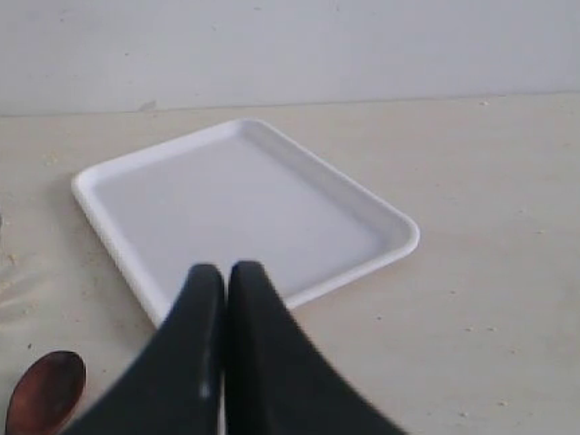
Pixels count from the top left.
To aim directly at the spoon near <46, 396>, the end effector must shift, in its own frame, down.
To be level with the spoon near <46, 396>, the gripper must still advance 0.198 m.
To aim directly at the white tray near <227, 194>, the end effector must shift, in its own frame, down.
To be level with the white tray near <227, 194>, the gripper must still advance 0.398 m.
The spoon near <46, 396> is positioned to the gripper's left.
